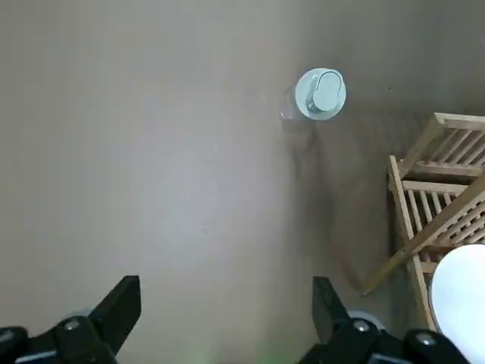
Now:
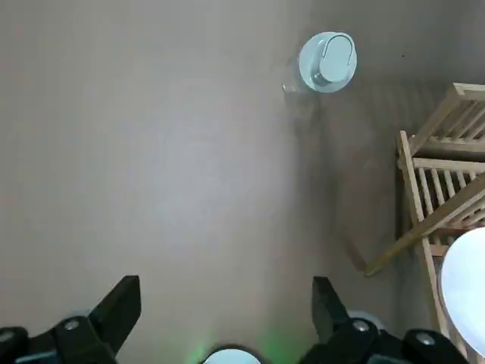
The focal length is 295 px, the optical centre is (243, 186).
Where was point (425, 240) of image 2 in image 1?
[416, 256]
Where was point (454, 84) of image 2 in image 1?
[435, 114]
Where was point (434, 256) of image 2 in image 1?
[425, 273]
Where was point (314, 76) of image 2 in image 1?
[308, 105]
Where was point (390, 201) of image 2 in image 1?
[383, 222]
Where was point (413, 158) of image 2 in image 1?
[402, 180]
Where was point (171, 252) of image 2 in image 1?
[172, 271]
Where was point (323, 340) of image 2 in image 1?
on the gripper
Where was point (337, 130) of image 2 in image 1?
[331, 155]
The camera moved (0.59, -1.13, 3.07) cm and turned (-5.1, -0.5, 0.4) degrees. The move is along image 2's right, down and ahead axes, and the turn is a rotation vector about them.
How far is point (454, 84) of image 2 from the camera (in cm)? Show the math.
Same point in image 1: (435, 114)
Lens distortion: small
Without the rotation = (435, 114) rotated by (5.1, 0.5, -0.4) degrees = (443, 84)
Shift in x = 443 - 454 = -11 px
Pixels from centre = 443 - 243 = 200 px
Depth = (focal length * move right - pixels from centre * move ahead) / shift = (295 * 0.59 - 200 * 3.07) / (-11) = (174.05 - 614) / (-11) = -439.95 / (-11) = 40.0 cm
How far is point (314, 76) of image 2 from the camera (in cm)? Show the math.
Same point in image 1: (308, 105)
Lens distortion: small
Without the rotation = (308, 105) rotated by (5.1, 0.5, -0.4) degrees = (312, 75)
Shift in x = 312 - 314 = -2 px, too small to triangulate
Depth ~ 30.0 cm
